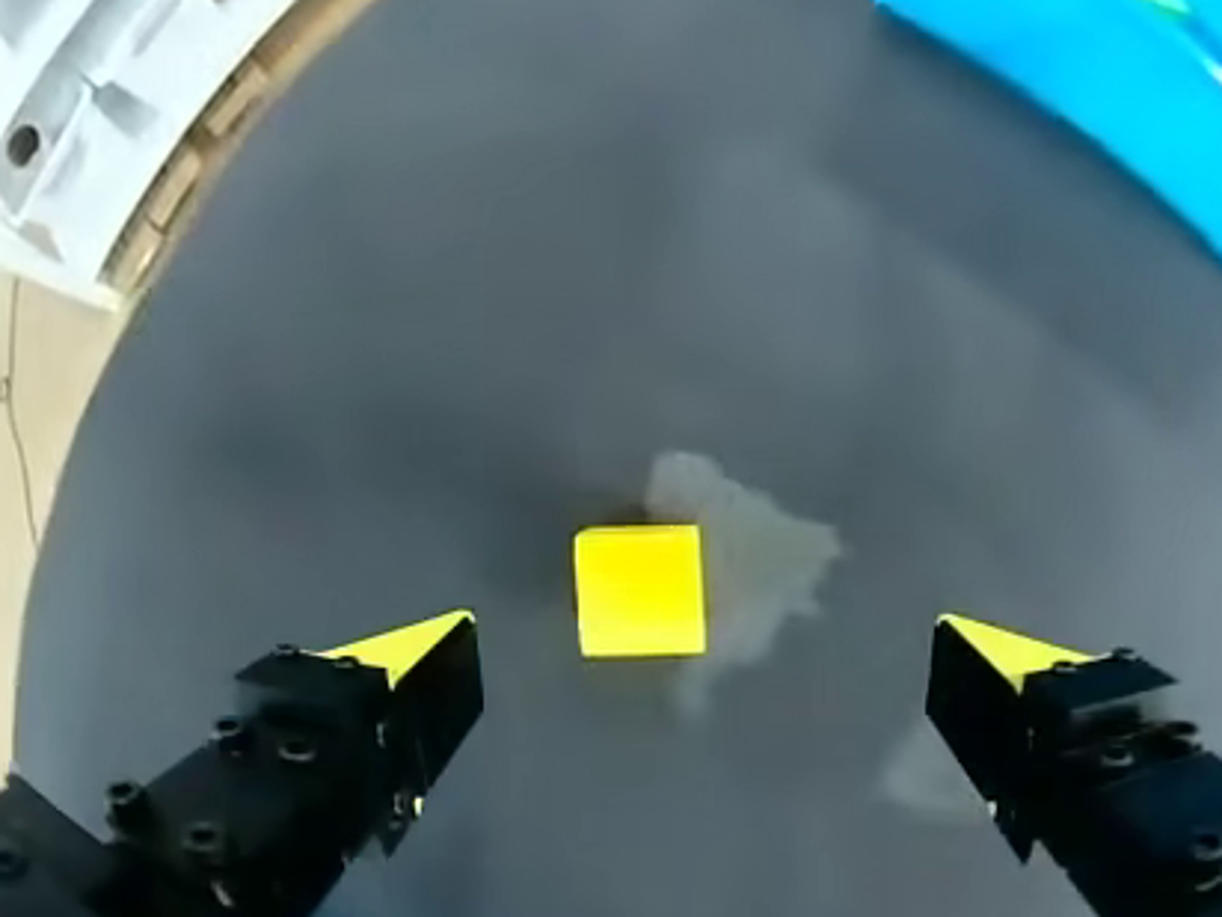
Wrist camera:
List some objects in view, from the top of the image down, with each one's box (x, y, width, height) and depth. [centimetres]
cardboard box: [199, 59, 71, 86]; 92.4 cm
yellow cube: [575, 525, 131, 134]; 14.3 cm

